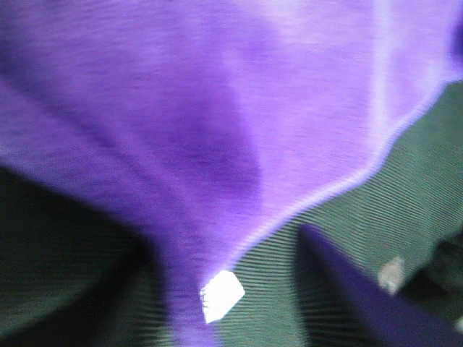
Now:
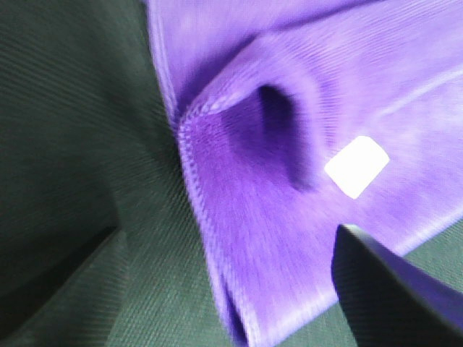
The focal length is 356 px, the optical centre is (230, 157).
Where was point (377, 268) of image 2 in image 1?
on the gripper
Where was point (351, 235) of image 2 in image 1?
on the gripper
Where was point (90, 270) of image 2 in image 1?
on the gripper
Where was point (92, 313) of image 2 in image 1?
on the gripper
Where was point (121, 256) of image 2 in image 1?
on the gripper
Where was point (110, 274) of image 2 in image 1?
on the gripper
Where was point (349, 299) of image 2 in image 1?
on the gripper
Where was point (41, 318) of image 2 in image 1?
on the gripper
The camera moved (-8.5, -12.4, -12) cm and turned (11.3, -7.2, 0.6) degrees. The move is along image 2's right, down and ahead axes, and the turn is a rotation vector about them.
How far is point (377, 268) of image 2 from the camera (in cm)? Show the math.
In image 1: it moves with the camera, so can't triangulate
Depth: about 9.1 cm
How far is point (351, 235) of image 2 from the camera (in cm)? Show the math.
In image 1: it moves with the camera, so can't triangulate
Depth: about 10.7 cm
